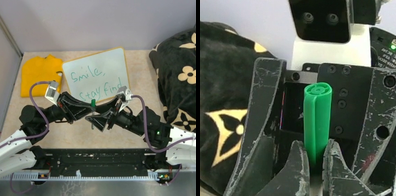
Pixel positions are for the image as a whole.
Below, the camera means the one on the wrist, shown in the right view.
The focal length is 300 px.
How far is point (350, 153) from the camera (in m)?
0.200
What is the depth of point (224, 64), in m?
0.620
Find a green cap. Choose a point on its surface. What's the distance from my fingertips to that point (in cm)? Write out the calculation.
Where the fingertips would meet: pixel (317, 148), depth ≈ 14.9 cm
Green cap: pixel (317, 120), depth ≈ 13.2 cm
Forward = object depth - fingertip depth = 13.2 - 14.9 = -1.7 cm
Right of the fingertips ≈ 0.0 cm
Down from the fingertips ≈ -1.5 cm
Total distance = √(forward² + right² + down²) = √((-1.7)² + 0.0² + (-1.5)²) = 2.3 cm
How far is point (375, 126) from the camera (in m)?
0.178
